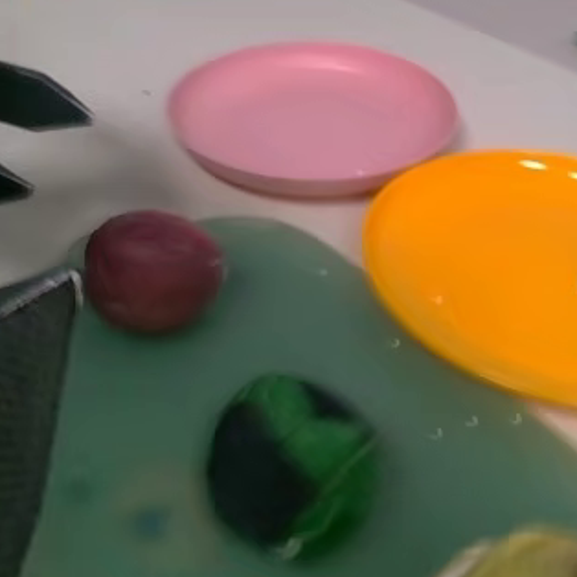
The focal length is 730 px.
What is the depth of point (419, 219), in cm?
40.6
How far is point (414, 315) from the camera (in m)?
0.338
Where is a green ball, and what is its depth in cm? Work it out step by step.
Pixel: (293, 456)
Edge pixels: (216, 430), (370, 508)
Span in the image = √((370 - 216)² + (508 - 430)²) = 173 px
Real span ≈ 5.6 cm
Distance from the camera = focal length · real span / span in the image = 730 · 5.6 / 173 = 23.6 cm
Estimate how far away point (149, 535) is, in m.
0.261
